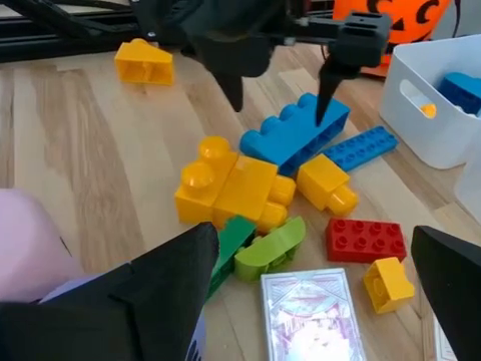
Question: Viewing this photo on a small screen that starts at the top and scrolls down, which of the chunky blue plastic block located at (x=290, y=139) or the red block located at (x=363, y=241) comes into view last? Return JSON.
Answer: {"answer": "the red block"}

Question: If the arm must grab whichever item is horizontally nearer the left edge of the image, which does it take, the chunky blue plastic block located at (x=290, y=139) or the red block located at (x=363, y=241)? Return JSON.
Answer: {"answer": "the chunky blue plastic block"}

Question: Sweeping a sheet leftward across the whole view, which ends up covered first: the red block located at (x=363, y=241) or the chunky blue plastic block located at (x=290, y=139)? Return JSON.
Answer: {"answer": "the red block"}

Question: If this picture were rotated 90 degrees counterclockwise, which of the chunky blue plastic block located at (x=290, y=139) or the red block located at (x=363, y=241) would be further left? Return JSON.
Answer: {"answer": "the chunky blue plastic block"}

